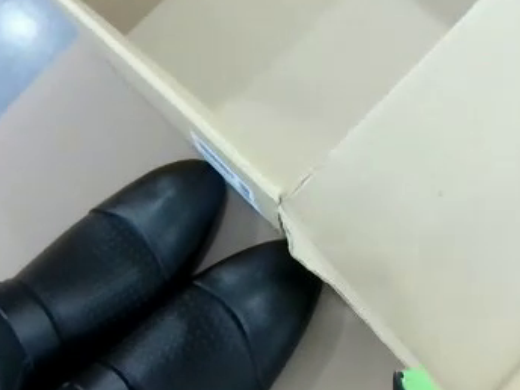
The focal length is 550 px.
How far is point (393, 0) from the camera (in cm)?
37.4
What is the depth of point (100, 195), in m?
0.400
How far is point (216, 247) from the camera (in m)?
0.378
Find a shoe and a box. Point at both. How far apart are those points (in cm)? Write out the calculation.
Shoe: at (35, 327), depth ≈ 30.3 cm
Box: at (428, 67), depth ≈ 25.1 cm
Offset across the image ≈ 25.2 cm
Depth offset = 30.3 − 25.1 = 5.2 cm
Distance = √(offset across the image² + depth offset²) = √(25.2² + 5.2²) = 25.7 cm
